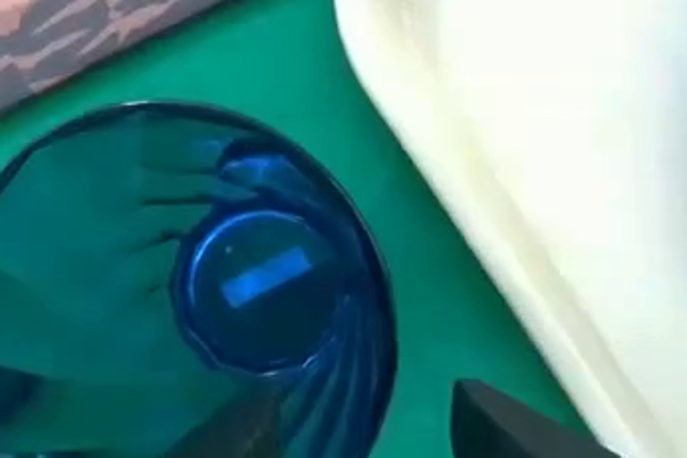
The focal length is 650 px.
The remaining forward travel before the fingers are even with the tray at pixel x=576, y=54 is 5.3 inches.
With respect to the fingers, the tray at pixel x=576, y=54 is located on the right.
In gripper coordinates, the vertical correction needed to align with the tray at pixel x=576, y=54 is 2.3 inches up.
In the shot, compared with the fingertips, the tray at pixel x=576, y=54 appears higher.
